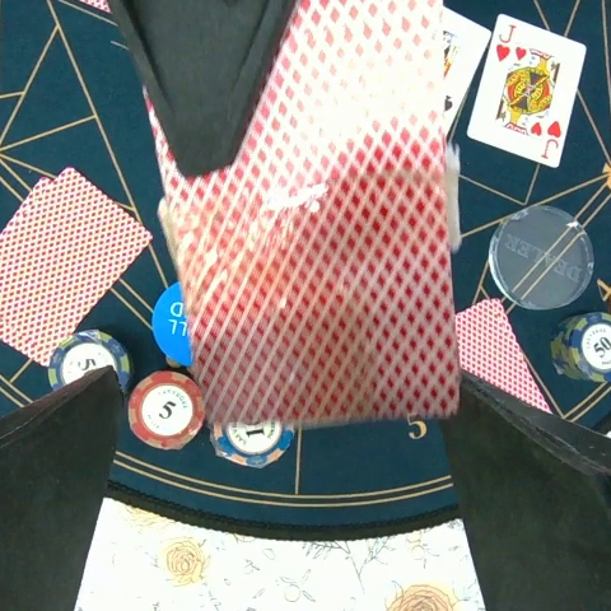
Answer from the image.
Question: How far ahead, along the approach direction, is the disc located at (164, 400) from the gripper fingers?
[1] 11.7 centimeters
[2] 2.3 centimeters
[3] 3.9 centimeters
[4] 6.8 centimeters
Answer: [4] 6.8 centimeters

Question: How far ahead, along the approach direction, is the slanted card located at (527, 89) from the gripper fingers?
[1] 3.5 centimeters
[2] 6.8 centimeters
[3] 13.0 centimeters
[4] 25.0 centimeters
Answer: [4] 25.0 centimeters

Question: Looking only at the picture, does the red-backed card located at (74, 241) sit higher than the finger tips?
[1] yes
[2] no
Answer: [1] yes

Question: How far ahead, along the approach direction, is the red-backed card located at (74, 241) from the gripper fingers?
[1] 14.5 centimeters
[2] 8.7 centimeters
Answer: [1] 14.5 centimeters

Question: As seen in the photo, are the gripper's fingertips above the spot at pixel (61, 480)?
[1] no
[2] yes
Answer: [2] yes

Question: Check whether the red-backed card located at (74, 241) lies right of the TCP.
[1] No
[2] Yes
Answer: [1] No

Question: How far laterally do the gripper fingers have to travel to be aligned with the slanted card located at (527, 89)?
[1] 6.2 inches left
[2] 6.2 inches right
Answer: [2] 6.2 inches right

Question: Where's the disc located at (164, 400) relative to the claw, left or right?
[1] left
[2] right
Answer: [1] left

